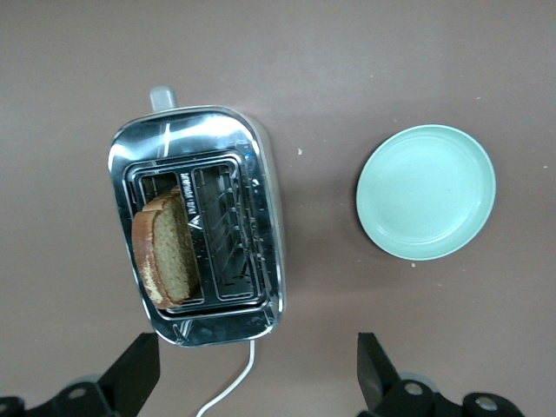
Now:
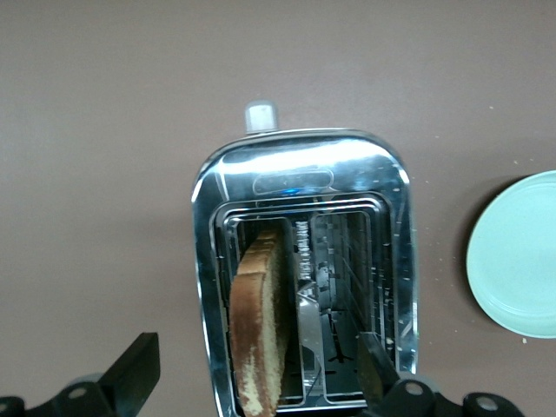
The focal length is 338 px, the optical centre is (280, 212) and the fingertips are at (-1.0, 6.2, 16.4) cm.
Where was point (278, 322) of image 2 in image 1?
[182, 247]
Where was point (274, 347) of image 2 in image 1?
[179, 263]
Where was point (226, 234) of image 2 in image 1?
[135, 186]
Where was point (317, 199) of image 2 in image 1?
[195, 157]
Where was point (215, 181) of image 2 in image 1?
[122, 148]
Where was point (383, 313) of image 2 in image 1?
[250, 235]
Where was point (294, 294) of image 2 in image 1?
[186, 225]
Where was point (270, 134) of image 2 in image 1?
[157, 113]
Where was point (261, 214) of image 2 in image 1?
[159, 170]
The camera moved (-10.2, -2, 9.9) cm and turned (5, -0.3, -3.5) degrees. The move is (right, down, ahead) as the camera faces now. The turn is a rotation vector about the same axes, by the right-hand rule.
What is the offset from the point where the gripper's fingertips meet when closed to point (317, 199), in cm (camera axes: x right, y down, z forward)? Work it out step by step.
Match in image 1: (195, 157)
Lens distortion: small
Without the rotation = (195, 157) rotated by (-5, 0.3, 3.5) degrees = (200, 182)
Shift in x = 200 - 317 = -117 px
Pixels from centre = 200 - 280 = -80 px
Depth = (focal length * move right - pixels from centre * move ahead) / shift = (338 * (-10.2) - (-80) * 9.9) / (-117) = (-3447.6 - (-792)) / (-117) = -2655.6 / (-117) = 22.7 cm
Right of the camera = (x - centre x) * depth / focal length = (317 - 280) * 22.7 / 338 = 2.5 cm
Down from the camera = (y - centre y) * depth / focal length = (199 - 212) * 22.7 / 338 = -0.9 cm
From the fingertips = (right, down, depth) - fingertips = (2.5, -0.9, 22.7) - (-1.0, 6.2, 16.4) = (3.5, -7.1, 6.3) cm
Is that point where the fingertips would close? no
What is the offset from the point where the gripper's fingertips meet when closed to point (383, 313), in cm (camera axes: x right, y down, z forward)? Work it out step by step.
Match in image 1: (250, 235)
Lens distortion: small
Without the rotation = (250, 235) rotated by (-5, 0.3, 3.5) degrees = (249, 263)
Shift in x = 249 - 383 = -134 px
Pixels from centre = 249 - 280 = -31 px
Depth = (focal length * move right - pixels from centre * move ahead) / shift = (338 * (-10.2) - (-31) * 9.9) / (-134) = (-3447.6 - (-306.9)) / (-134) = -3140.7 / (-134) = 23.4 cm
Right of the camera = (x - centre x) * depth / focal length = (383 - 280) * 23.4 / 338 = 7.1 cm
Down from the camera = (y - centre y) * depth / focal length = (313 - 212) * 23.4 / 338 = 7.0 cm
From the fingertips = (right, down, depth) - fingertips = (7.1, 7.0, 23.4) - (-1.0, 6.2, 16.4) = (8.1, 0.8, 7.0) cm
Is that point where the fingertips would close? no
